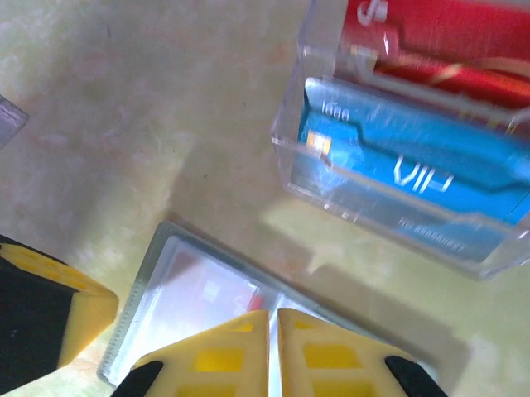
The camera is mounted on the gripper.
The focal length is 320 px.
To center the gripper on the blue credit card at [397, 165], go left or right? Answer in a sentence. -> To bring the tool in line with the blue credit card at [397, 165], nudge it right.
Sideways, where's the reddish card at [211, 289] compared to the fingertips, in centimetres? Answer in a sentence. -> To line the gripper up with the reddish card at [211, 289], it needs to move 3 cm left.
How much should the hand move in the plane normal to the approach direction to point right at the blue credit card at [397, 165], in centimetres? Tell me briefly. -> Move 5 cm right and 3 cm up.
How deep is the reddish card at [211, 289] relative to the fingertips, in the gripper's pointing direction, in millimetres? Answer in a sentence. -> The forward distance from the fingertips along the approach axis to the reddish card at [211, 289] is 66 mm.
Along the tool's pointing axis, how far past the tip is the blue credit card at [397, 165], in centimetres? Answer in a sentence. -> Projected onto the approach axis, the distance from the fingertips to the blue credit card at [397, 165] comes to 5 cm.
